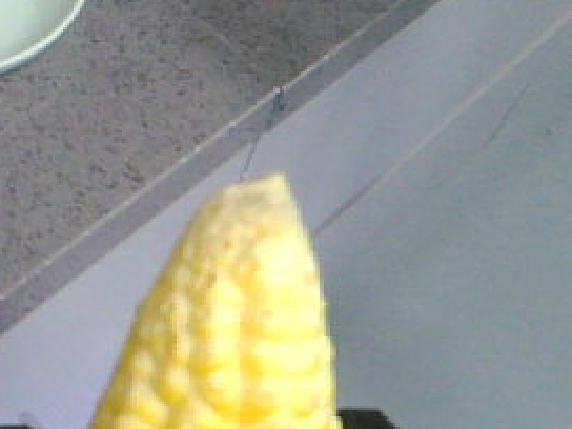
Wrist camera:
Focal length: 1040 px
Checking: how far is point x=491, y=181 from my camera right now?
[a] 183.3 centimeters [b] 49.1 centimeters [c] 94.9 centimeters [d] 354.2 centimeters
[a]
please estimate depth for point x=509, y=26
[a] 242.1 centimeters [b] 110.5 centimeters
[b]
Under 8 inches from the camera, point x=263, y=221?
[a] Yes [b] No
[a]
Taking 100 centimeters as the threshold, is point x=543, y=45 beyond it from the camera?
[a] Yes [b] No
[a]
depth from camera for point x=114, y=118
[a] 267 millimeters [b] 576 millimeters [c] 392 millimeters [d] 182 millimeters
[b]
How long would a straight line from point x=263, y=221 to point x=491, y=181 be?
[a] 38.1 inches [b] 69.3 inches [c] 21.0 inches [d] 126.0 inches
[b]
